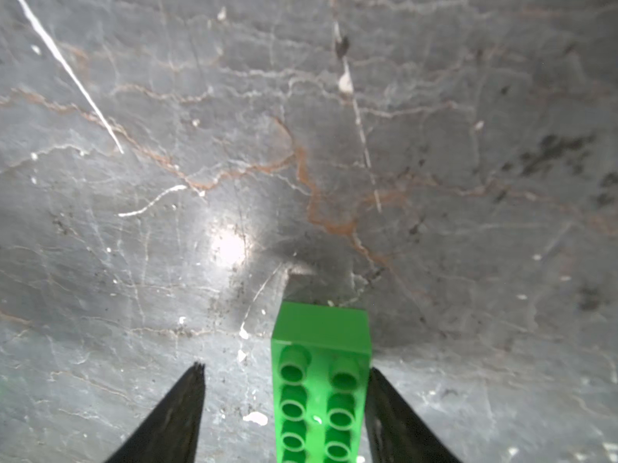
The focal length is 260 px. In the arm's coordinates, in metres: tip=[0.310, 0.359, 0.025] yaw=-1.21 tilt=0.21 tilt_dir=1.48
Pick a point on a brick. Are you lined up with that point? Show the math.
Brick: pixel (321, 381)
Going straight down, the gripper lands at: (288, 380)
Gap right in the picture ~ 0.012 m
Gap up in the picture ~ 0.009 m
Picture right, in the arm's axes = (cos(yaw), sin(yaw)) = (cos(-1.21), sin(-1.21)) = (0.353, -0.936)
Picture up, in the arm's axes = (-sin(yaw), cos(yaw)) = (0.936, 0.353)
Move = gap right * picture right + gap up * picture up = 0.012 * (0.353, -0.936) + 0.009 * (0.936, 0.353) = (0.013, -0.008) m
Goal = tip + move = (0.310, 0.359) + (0.013, -0.008) = (0.323, 0.351) m
Distance to move = sqrt(0.013**2 + (-0.008)**2) = 0.015 m
Lined up (within 0.02 m)? 0.015 < 0.02, so yes
